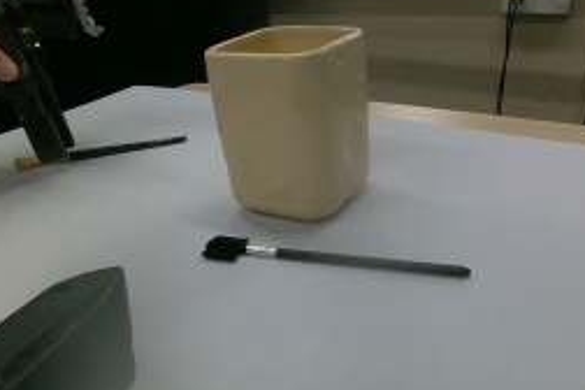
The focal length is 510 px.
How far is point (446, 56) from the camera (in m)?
1.502
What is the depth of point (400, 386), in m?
0.218
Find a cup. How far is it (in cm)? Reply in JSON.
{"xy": [286, 70], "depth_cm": 27.9}
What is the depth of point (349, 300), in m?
0.269
